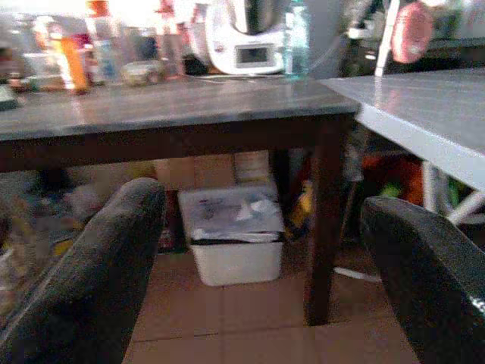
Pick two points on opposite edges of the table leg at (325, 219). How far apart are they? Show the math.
Real size ≈ 7.3 cm
Opposite edges: (312, 219), (340, 221)
Size in the image = √((340 - 312)² + (221 - 219)²) = 28 px
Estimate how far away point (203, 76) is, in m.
1.022
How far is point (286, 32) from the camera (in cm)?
86.4
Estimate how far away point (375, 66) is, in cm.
95.6
